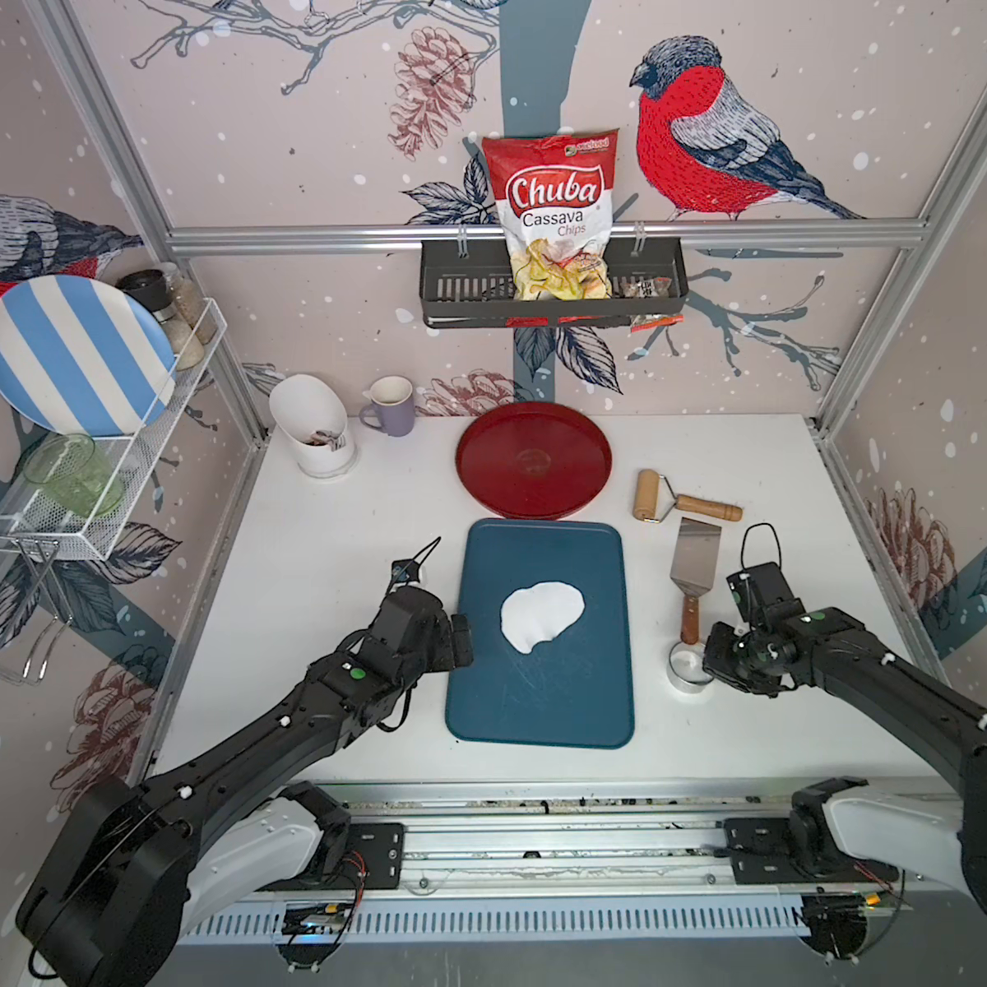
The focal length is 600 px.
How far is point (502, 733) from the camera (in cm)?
85.1
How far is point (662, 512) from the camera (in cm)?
109.4
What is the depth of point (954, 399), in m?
0.93
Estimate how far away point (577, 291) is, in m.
0.88
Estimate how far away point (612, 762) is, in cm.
82.7
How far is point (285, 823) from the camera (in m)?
0.61
